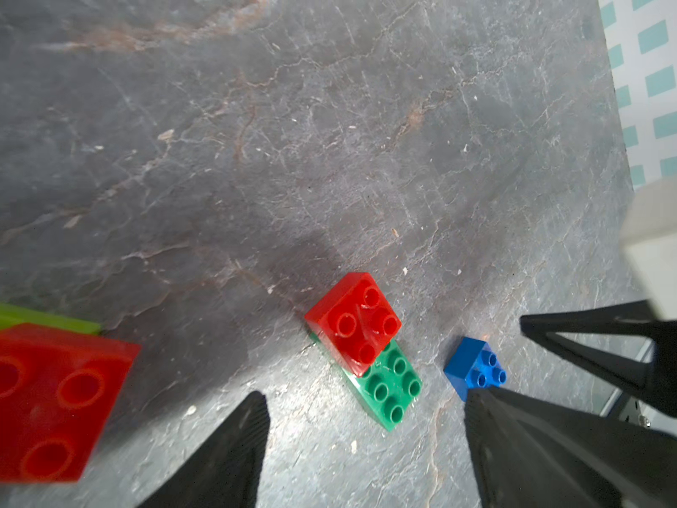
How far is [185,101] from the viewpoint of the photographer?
136mm

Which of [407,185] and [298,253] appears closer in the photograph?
[298,253]

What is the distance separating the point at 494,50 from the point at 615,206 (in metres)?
0.283

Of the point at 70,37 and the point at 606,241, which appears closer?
the point at 70,37

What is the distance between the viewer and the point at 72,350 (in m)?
0.087

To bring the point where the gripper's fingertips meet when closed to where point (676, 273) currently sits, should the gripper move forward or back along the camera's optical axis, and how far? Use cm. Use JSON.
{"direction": "back", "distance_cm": 3.1}

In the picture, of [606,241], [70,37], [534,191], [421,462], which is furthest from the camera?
[606,241]

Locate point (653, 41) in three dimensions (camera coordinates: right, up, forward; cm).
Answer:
(45.7, 29.0, 36.4)

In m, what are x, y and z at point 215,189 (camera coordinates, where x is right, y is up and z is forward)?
(-0.057, 0.029, 0.140)

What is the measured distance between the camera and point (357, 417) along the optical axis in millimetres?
165

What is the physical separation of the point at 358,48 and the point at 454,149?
0.322 ft

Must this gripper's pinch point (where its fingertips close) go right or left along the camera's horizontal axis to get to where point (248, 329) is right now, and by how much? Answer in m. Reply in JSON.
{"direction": "left", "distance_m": 0.052}

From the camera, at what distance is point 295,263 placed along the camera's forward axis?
0.155m

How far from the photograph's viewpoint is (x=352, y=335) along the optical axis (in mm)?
124

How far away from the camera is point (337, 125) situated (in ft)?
0.558

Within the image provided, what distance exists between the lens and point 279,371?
0.148 metres

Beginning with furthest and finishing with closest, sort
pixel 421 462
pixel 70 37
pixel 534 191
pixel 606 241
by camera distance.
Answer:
pixel 606 241 → pixel 534 191 → pixel 421 462 → pixel 70 37

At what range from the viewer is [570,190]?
0.299m

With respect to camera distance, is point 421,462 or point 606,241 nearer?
point 421,462

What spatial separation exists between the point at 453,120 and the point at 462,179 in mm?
45

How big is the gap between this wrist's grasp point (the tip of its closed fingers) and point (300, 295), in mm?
71

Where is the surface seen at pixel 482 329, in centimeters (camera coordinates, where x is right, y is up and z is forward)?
(11.5, -5.7, 21.8)

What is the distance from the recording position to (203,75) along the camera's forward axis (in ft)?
0.458

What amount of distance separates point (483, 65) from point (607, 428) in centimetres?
26.1

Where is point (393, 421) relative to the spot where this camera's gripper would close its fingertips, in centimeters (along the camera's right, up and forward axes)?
(2.0, -3.3, 5.2)

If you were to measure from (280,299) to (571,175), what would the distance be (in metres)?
0.352

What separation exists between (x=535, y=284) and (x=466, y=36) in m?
0.219
